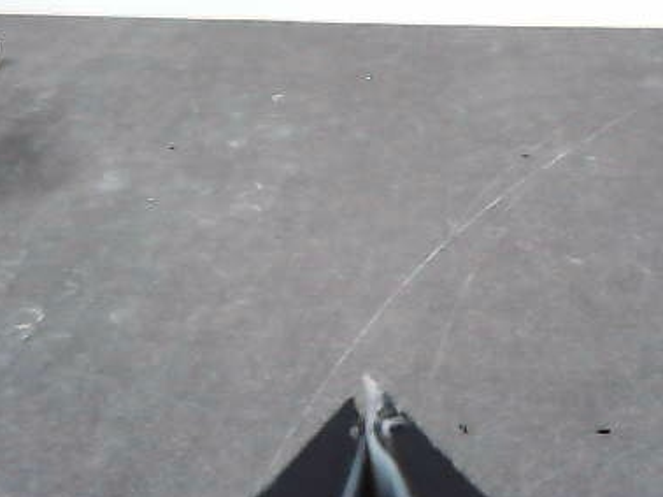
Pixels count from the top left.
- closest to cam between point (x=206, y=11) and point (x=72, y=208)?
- Point (x=72, y=208).
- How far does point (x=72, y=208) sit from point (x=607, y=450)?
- Approximately 31.0cm.
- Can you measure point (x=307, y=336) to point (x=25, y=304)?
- Approximately 13.3cm.
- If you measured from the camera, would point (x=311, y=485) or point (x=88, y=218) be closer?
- Point (x=311, y=485).
